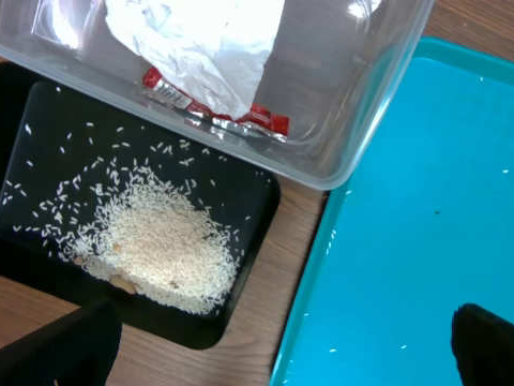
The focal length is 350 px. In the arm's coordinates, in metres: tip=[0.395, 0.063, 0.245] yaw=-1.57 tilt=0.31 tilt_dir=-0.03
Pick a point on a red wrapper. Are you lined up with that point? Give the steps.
Red wrapper: pixel (259, 119)
Going straight down, the gripper lands at: (284, 192)
Gap right in the picture ≈ -0.022 m
Gap up in the picture ≈ 0.067 m
Picture right, in the arm's axes = (cos(yaw), sin(yaw)) = (cos(-1.57), sin(-1.57)) = (0.001, -1.000)
Picture up, in the arm's axes = (-sin(yaw), cos(yaw)) = (1.000, 0.001)
Move = gap right × picture right + gap up × picture up = -0.022 × (0.001, -1.000) + 0.067 × (1.000, 0.001) = (0.067, 0.022) m
New position = tip + move = (0.395, 0.063) + (0.067, 0.022) = (0.462, 0.085) m
Length of the move = √(0.067² + 0.022²) = 0.071 m
Lined up (within 0.02 m)? 0.071 ≥ 0.02, so no
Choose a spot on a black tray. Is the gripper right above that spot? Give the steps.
Black tray: pixel (59, 110)
Going straight down, the gripper lands at: (284, 192)
Gap right in the picture ≈ -0.215 m
Gap up in the picture ≈ 0.077 m
Picture right, in the arm's axes = (cos(yaw), sin(yaw)) = (cos(-1.57), sin(-1.57)) = (0.001, -1.000)
Picture up, in the arm's axes = (-sin(yaw), cos(yaw)) = (1.000, 0.001)
Move = gap right × picture right + gap up × picture up = -0.215 × (0.001, -1.000) + 0.077 × (1.000, 0.001) = (0.077, 0.215) m
New position = tip + move = (0.395, 0.063) + (0.077, 0.215) = (0.472, 0.278) m
Length of the move = √(0.077² + 0.215²) = 0.228 m
Lined up (within 0.02 m)? 0.228 ≥ 0.02, so no
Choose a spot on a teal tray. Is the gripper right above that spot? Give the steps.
Teal tray: pixel (478, 209)
Going straight down, the gripper lands at: (284, 192)
Gap right in the picture ≈ 0.189 m
Gap up in the picture ≈ -0.015 m
Picture right, in the arm's axes = (cos(yaw), sin(yaw)) = (cos(-1.57), sin(-1.57)) = (0.001, -1.000)
Picture up, in the arm's axes = (-sin(yaw), cos(yaw)) = (1.000, 0.001)
Move = gap right × picture right + gap up × picture up = 0.189 × (0.001, -1.000) + (-0.015) × (1.000, 0.001) = (-0.015, -0.189) m
New position = tip + move = (0.395, 0.063) + (-0.015, -0.189) = (0.380, -0.126) m
Length of the move = √((-0.015)² + (-0.189)²) = 0.190 m
Lined up (within 0.02 m)? 0.190 ≥ 0.02, so no
